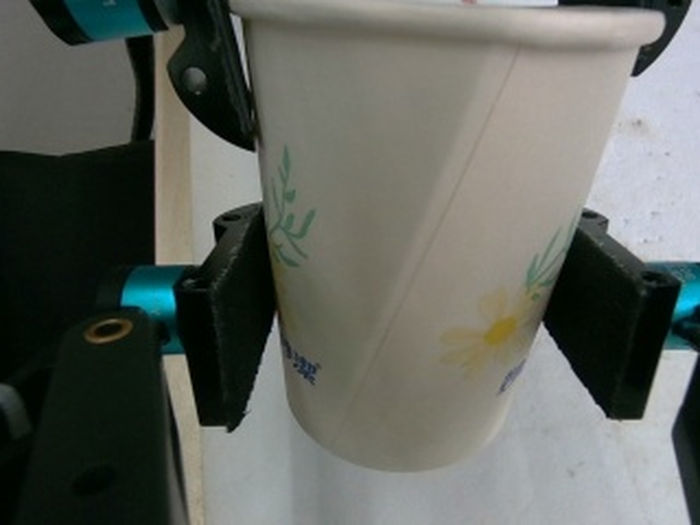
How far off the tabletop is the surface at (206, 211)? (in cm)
Approx. 0.0 centimeters.
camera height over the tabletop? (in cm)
Approx. 16.9 centimeters.
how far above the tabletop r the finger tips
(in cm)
Approx. 6.5 centimeters.
